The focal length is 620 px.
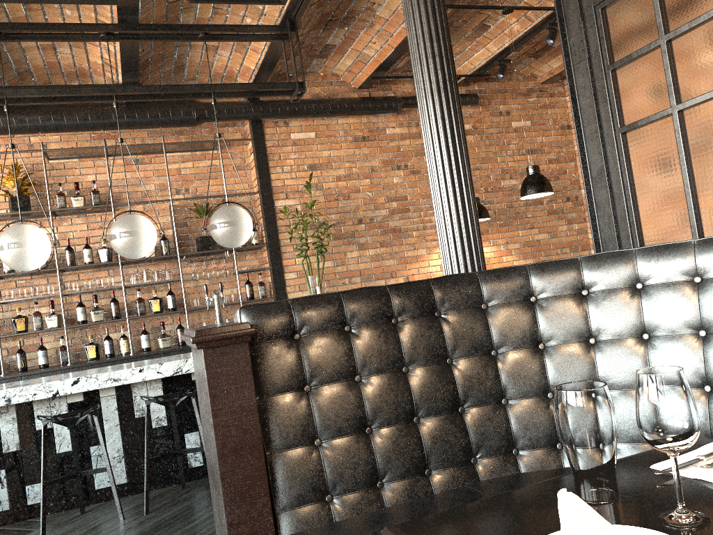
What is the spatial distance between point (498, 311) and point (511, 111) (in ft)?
19.9

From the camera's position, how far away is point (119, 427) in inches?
172

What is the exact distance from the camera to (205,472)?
14.9 feet

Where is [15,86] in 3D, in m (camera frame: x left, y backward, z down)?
(3.08, -5.59, -1.64)

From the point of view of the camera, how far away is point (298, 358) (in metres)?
2.04

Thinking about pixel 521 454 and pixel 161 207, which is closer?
pixel 521 454

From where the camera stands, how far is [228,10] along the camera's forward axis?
5.20 metres

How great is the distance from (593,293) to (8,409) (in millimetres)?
3824

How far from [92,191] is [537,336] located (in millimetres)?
5256

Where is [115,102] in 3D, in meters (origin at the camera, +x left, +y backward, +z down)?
(1.82, -4.65, -1.25)

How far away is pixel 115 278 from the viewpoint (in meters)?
6.43

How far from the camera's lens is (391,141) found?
282 inches

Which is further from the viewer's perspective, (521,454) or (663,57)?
(663,57)

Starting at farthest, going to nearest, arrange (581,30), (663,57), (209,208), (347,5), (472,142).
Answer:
(472,142)
(209,208)
(347,5)
(581,30)
(663,57)

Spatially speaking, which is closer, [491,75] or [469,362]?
[469,362]

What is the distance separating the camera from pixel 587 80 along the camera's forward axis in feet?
10.1

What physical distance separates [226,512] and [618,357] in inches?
54.2

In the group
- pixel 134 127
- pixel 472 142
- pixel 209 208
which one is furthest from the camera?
pixel 472 142

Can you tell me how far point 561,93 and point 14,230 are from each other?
6605mm

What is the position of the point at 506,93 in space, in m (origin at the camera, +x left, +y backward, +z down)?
(-1.89, -7.77, -2.19)

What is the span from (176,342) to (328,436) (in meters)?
4.93

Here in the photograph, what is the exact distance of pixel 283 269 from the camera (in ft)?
21.7

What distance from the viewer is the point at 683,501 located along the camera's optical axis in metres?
0.99
